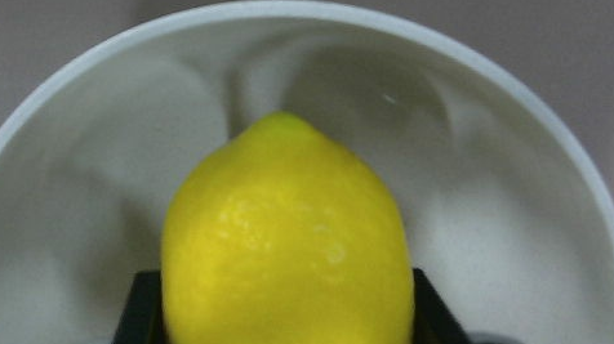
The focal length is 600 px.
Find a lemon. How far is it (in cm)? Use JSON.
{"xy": [289, 294], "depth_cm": 13.6}
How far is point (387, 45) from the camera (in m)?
0.15
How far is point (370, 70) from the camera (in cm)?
17.5
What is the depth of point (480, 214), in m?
0.17
